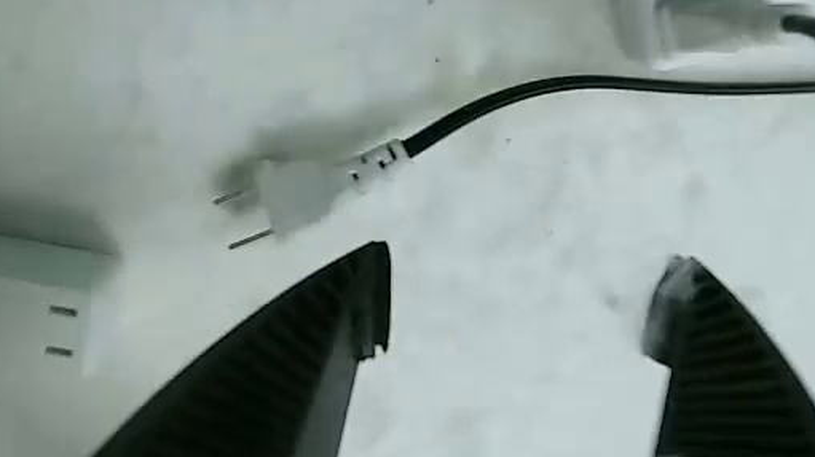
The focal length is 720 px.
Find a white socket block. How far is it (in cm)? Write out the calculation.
Location: (5, 304)
Edge pixels: (2, 371), (13, 240)
Apparent span = sqrt((13 - 2)**2 + (371 - 240)**2) = 131 px
True span ~ 3.4 cm
Depth = focal length * true span / apparent span = 720 * 3.4 / 131 = 18.7 cm
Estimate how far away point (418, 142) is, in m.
0.190
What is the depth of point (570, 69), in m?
0.190
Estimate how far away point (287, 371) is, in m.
0.099
